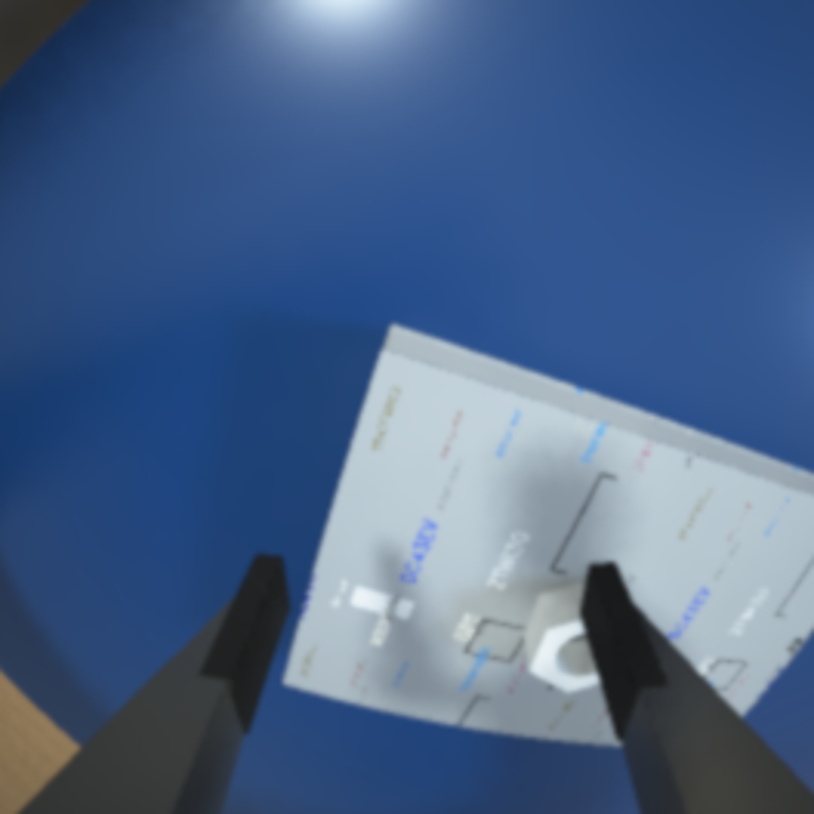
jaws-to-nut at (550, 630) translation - 39 mm right / 67 mm down / 57 mm forward.
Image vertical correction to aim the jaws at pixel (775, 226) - Up.
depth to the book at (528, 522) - 192 mm.
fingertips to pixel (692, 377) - 153 mm.
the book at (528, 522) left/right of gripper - Right.
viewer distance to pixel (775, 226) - 193 mm.
